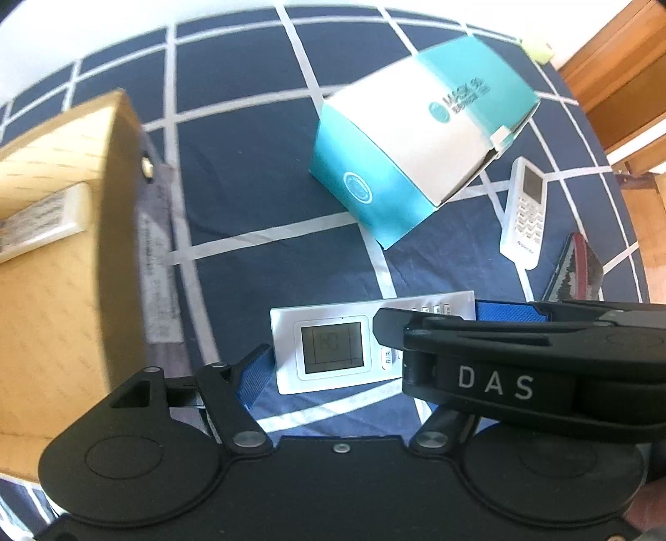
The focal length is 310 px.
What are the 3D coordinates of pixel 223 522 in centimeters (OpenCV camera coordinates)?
(-1.9, 4.0, 3.6)

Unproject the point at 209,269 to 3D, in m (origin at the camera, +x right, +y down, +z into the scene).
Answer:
(-0.109, -0.005, 0.242)

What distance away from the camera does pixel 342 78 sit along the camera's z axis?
0.304m

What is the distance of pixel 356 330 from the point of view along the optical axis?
151 millimetres

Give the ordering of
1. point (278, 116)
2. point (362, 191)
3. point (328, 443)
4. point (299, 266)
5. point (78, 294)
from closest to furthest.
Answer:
point (328, 443)
point (78, 294)
point (362, 191)
point (299, 266)
point (278, 116)

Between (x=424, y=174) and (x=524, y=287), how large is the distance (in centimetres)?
20.4

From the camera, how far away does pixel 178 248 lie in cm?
24.0

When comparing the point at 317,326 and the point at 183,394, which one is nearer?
the point at 183,394

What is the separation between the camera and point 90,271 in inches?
4.62

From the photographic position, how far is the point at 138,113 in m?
0.254

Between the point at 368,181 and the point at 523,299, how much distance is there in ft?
0.714

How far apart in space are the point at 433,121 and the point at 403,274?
13.5 centimetres

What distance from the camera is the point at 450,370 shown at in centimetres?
7.9

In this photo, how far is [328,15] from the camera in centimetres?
32.7

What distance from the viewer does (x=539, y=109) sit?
0.375 meters

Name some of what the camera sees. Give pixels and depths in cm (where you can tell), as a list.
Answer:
- display [333, 349]: 14.8 cm
- open cardboard box [62, 249]

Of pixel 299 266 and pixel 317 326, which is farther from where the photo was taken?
pixel 299 266

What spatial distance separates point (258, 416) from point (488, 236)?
0.279 metres
